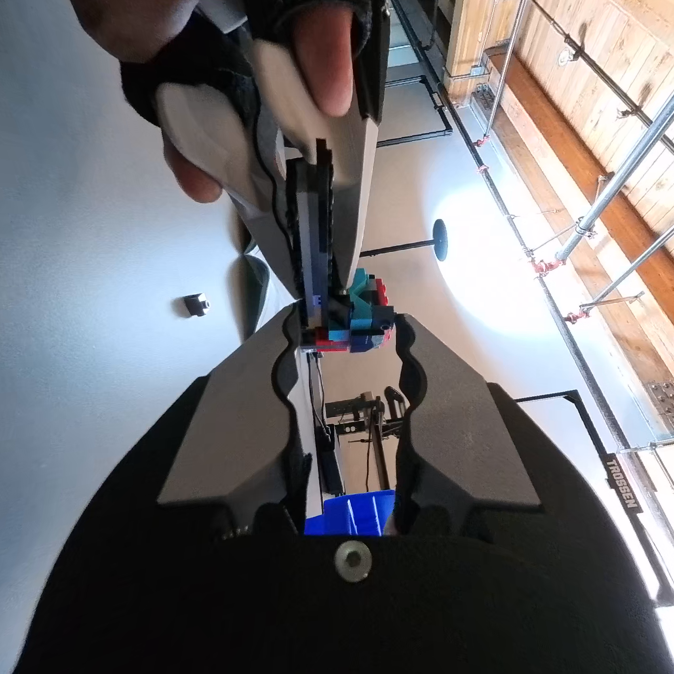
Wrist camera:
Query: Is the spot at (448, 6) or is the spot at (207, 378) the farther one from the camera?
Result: It's the spot at (448, 6).
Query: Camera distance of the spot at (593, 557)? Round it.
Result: Close to 2 inches.
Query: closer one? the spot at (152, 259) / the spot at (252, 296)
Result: Closer: the spot at (152, 259)
